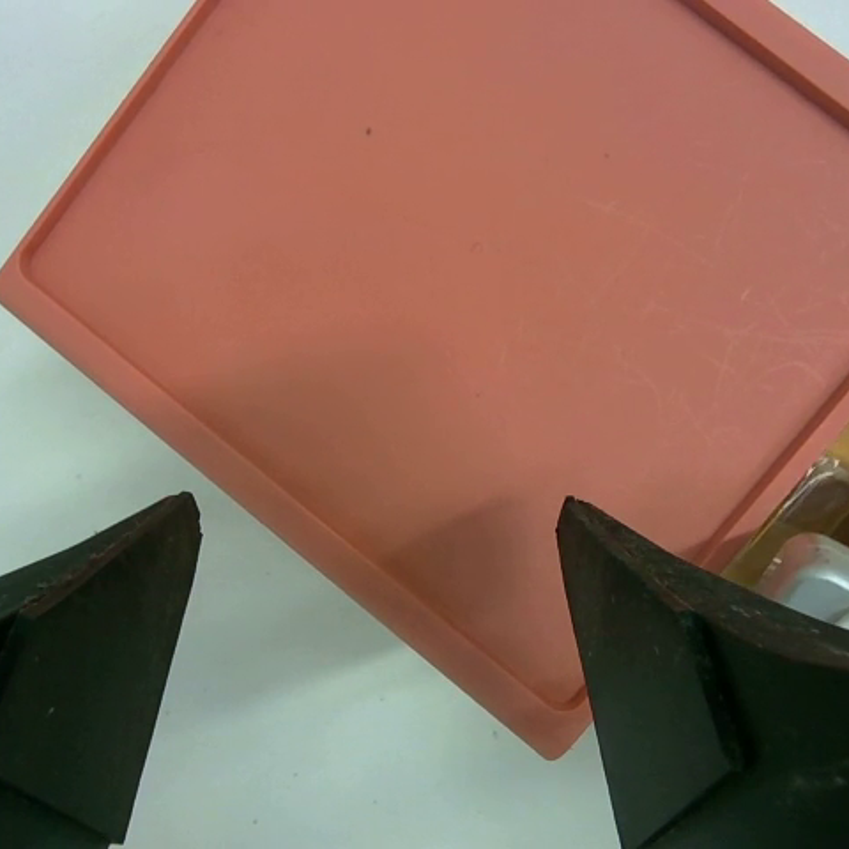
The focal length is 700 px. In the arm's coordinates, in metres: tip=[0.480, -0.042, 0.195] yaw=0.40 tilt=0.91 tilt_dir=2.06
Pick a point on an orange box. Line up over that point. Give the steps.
Orange box: at (508, 301)
Where the gripper would land: (396, 500)
Offset right in the picture ~ 0.030 m
Offset up in the picture ~ 0.051 m
Picture right, in the arm's axes = (cos(yaw), sin(yaw)) = (cos(0.40), sin(0.40)) = (0.921, 0.389)
Picture up, in the arm's axes = (-sin(yaw), cos(yaw)) = (-0.389, 0.921)
Move = offset right * picture right + offset up * picture up = 0.030 * (0.921, 0.389) + 0.051 * (-0.389, 0.921) = (0.008, 0.059) m
Target = tip + move = (0.480, -0.042) + (0.008, 0.059) = (0.488, 0.017) m
Length of the move = sqrt(0.008**2 + 0.059**2) = 0.060 m
Already lined up (within 0.02 m)? 0.060 >= 0.02, so no
